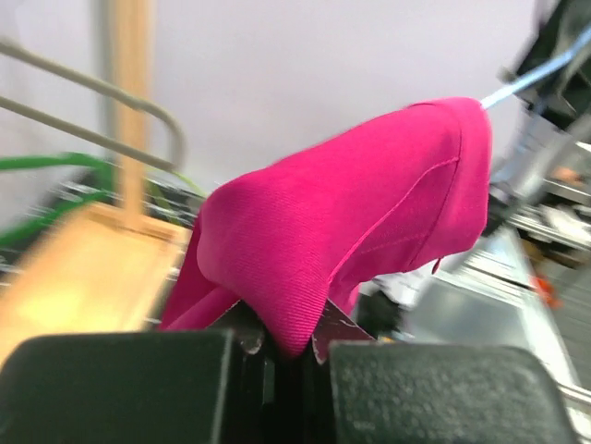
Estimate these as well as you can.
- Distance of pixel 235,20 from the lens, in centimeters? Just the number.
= 74.9
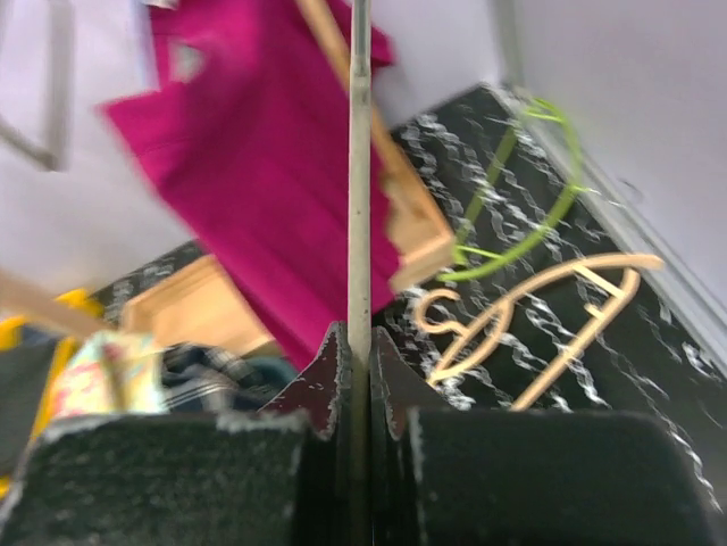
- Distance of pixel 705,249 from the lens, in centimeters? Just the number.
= 48.6
